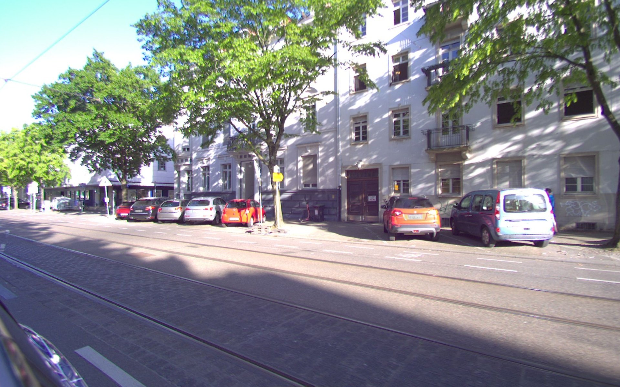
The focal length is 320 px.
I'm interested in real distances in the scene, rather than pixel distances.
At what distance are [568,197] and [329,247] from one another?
10.3 metres

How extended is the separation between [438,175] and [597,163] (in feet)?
19.7

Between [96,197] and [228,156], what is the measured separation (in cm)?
2729

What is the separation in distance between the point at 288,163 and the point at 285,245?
1138 cm

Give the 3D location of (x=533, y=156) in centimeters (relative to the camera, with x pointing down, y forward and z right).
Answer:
(-151, 1393, 987)

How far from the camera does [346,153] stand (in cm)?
1964

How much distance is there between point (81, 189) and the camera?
3705 centimetres

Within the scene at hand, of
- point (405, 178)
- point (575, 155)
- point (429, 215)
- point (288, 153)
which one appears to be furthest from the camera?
point (288, 153)

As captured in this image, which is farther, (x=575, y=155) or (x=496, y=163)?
(x=496, y=163)

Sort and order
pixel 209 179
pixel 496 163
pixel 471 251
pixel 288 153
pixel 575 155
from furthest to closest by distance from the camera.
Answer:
pixel 209 179 > pixel 288 153 > pixel 496 163 > pixel 575 155 > pixel 471 251

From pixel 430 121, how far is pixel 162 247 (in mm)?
13724

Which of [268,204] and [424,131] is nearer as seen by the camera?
[424,131]

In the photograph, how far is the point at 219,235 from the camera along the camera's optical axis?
50.1ft

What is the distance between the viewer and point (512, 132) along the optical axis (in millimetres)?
14417

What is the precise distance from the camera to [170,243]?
11584mm

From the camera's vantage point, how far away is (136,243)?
1137cm

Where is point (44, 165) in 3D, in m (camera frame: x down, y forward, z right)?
(-3.15, 38.78, -31.37)

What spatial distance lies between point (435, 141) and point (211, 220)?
12.9 m

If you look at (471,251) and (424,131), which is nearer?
(471,251)

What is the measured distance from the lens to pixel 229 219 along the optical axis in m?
17.1

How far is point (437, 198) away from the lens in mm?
16327

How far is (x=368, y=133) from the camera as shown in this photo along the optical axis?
18683 millimetres

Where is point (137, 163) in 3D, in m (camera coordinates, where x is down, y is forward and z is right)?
(-2.28, 26.13, -13.59)
